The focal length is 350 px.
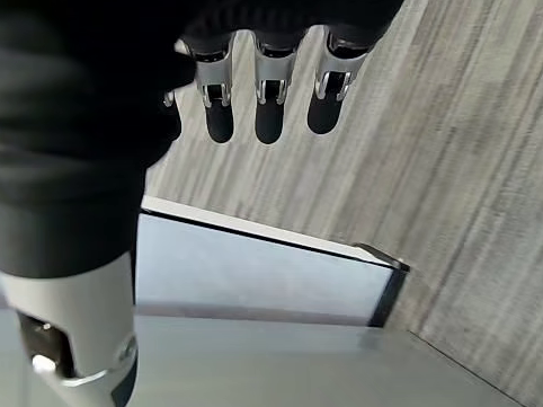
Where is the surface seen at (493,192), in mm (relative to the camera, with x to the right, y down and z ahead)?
(407, -19, 715)

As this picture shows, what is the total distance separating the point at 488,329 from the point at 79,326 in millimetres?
774

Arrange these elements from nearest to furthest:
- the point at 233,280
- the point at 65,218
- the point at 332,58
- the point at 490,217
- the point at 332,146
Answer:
the point at 65,218, the point at 332,58, the point at 233,280, the point at 490,217, the point at 332,146

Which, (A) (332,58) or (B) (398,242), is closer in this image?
(A) (332,58)

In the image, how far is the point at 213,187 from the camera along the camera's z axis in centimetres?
144.2

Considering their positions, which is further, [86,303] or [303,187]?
[303,187]

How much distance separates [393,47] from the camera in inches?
36.78

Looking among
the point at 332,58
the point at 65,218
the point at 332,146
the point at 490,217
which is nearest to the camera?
the point at 65,218

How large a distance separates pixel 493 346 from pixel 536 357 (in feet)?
0.200

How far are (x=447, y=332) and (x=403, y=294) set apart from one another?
3.91 inches

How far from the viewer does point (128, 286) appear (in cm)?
6.2

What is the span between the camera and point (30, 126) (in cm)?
4.3

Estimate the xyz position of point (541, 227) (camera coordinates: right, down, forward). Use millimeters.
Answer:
(450, 42, 655)

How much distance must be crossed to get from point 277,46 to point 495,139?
731 mm

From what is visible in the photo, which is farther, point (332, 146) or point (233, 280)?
point (332, 146)

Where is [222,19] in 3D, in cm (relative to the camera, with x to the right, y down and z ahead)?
(-1.0, -3.6, 7.2)

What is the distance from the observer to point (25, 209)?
4.7cm

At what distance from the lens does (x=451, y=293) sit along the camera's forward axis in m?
0.730

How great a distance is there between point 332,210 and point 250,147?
461mm

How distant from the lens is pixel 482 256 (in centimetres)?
70.5

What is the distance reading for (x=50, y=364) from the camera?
5.8 cm

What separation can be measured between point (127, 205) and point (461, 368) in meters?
0.722

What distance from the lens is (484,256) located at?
704 millimetres
